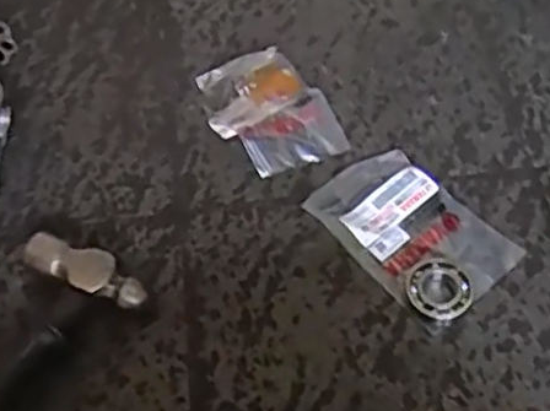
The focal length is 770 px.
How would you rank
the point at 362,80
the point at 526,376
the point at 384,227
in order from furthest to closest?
the point at 362,80, the point at 384,227, the point at 526,376

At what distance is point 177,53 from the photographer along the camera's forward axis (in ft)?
2.40

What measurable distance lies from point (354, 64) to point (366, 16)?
2.51 inches

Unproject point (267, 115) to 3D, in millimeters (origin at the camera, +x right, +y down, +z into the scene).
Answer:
(-7, -79, 678)

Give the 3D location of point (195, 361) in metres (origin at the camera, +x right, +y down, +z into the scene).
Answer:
(-0.059, 0.115, 0.568)

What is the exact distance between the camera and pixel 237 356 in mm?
568

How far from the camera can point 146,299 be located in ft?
1.91

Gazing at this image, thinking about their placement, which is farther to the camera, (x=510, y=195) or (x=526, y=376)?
(x=510, y=195)

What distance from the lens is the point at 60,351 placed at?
553mm

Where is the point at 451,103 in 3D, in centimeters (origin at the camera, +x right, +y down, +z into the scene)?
(15.7, -9.1, 68.5)

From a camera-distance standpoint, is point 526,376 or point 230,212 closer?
point 526,376

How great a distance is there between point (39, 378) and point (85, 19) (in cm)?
38.7

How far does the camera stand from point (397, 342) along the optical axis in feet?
1.86

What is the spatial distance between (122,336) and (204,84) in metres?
0.25

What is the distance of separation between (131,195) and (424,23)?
1.071 feet

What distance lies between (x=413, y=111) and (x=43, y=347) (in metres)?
0.37

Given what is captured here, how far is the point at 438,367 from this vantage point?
554mm

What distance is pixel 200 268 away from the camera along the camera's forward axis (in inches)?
23.97

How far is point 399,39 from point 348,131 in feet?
0.41

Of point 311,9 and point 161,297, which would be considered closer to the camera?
point 161,297

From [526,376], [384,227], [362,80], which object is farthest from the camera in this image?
[362,80]

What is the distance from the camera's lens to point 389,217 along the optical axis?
24.34 inches

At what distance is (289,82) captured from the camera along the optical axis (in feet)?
2.29
